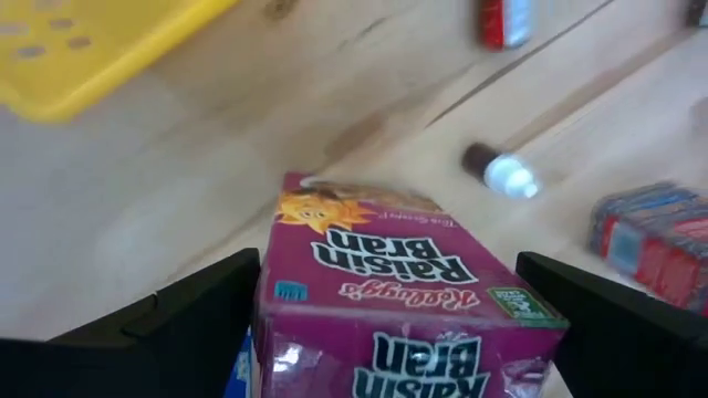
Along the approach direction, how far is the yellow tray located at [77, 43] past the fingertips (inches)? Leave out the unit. 1.0
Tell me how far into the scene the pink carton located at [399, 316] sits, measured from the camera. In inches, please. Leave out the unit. 2.8
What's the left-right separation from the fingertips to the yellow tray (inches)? left by 3.8
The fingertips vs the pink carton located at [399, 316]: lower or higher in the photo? higher
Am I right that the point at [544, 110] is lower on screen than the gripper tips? no
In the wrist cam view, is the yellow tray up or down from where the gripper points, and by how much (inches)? up by 2.5
